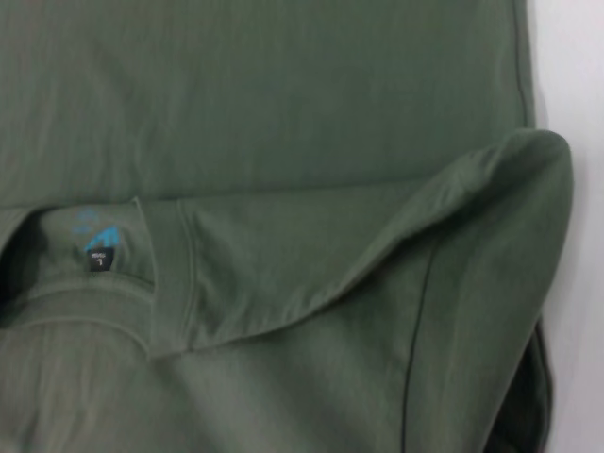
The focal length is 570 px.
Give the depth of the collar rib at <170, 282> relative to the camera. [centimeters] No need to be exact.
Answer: 32 centimeters.
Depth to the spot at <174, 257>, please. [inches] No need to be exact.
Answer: 13 inches.
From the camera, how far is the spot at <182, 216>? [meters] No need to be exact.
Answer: 0.33 meters.
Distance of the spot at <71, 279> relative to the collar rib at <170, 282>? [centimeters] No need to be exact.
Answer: 9 centimeters.
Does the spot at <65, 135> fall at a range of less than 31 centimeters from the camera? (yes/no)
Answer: No.
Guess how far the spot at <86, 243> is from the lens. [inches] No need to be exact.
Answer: 14 inches.
